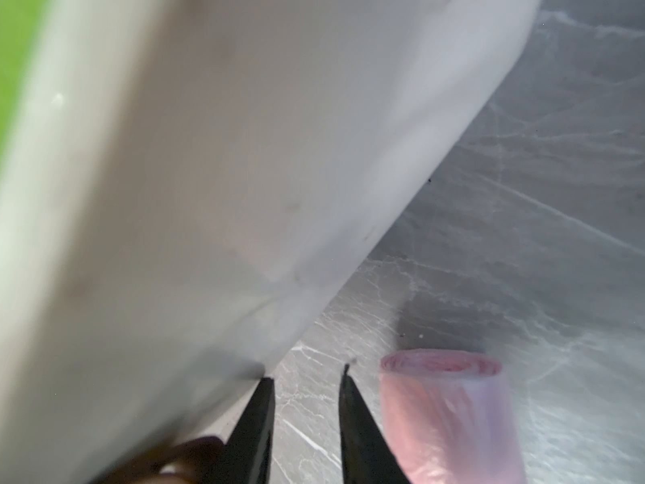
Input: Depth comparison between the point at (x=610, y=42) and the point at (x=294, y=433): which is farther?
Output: point at (x=294, y=433)
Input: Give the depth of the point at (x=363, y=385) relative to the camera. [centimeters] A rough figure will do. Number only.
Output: 16
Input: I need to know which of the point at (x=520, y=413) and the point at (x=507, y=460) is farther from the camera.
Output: point at (x=520, y=413)
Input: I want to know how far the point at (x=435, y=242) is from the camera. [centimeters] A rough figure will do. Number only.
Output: 14
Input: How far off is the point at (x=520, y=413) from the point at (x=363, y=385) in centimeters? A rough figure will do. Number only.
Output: 7
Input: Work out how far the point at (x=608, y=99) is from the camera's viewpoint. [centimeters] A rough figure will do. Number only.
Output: 12
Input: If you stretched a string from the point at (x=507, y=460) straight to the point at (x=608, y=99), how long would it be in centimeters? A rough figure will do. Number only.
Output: 14
